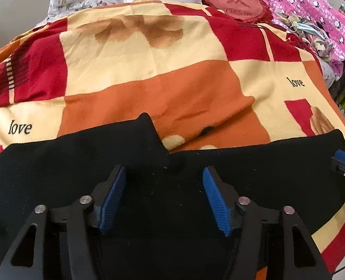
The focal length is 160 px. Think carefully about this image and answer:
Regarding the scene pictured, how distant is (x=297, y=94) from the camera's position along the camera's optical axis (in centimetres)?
24.1

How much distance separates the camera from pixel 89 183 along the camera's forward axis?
0.117 meters

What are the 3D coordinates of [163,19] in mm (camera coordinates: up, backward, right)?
(195, -210, -11)

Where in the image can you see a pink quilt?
[311,5]

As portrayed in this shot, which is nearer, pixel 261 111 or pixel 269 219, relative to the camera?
pixel 269 219

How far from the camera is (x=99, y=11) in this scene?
0.268 meters

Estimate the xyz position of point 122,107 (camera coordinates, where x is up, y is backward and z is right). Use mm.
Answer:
(37, -181, -58)

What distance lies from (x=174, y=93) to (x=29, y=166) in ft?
0.591

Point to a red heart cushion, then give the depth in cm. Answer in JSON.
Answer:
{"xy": [235, 2], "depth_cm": 55.0}

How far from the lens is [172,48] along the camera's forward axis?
22.0cm

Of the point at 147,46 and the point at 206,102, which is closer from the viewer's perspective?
the point at 206,102

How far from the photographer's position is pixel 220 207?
0.280ft

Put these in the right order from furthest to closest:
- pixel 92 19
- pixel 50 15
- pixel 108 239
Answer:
pixel 50 15 → pixel 92 19 → pixel 108 239

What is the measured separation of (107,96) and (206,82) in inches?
5.09

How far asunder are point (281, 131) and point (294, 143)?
26 millimetres

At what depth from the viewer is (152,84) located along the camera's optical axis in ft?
0.660

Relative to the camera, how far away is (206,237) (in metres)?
0.112

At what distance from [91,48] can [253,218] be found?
0.278 m

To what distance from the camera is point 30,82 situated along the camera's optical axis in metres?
0.183
